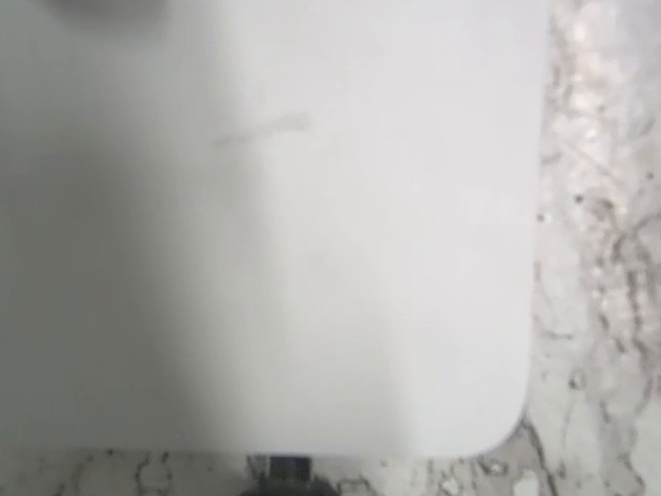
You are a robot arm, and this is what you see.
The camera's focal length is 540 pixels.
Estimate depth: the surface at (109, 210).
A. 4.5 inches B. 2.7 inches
B

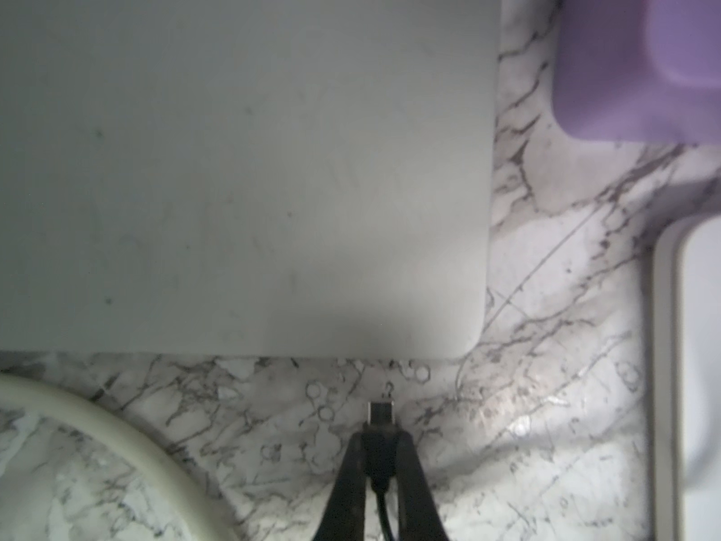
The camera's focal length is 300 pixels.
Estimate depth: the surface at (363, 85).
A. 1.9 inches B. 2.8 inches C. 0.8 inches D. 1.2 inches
B

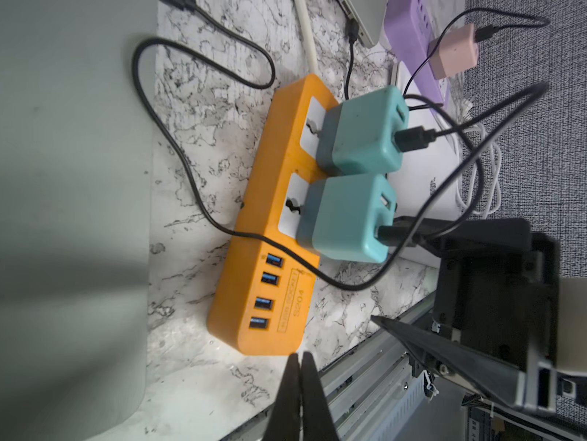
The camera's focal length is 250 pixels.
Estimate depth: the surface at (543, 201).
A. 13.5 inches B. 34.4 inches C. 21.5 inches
C

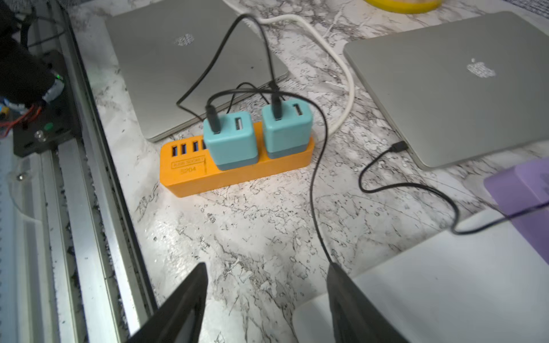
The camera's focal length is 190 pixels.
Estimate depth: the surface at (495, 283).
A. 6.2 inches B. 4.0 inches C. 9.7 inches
A

